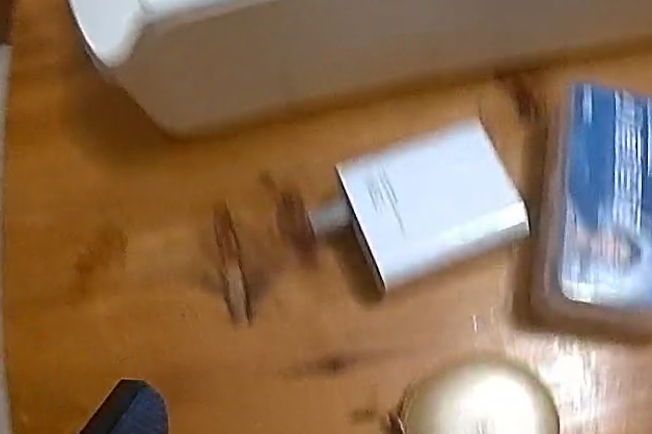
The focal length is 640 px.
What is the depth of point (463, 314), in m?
0.224
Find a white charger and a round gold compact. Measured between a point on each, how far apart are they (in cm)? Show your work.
White charger: pixel (430, 202), depth ~ 21.1 cm
Round gold compact: pixel (476, 427), depth ~ 19.3 cm
Offset across the image ~ 7.2 cm
Depth offset = 21.1 - 19.3 = 1.8 cm
Total distance = sqrt(offset across the image**2 + depth offset**2) = sqrt(7.2**2 + 1.8**2) = 7.4 cm
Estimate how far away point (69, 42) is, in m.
0.264
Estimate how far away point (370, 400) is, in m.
0.211
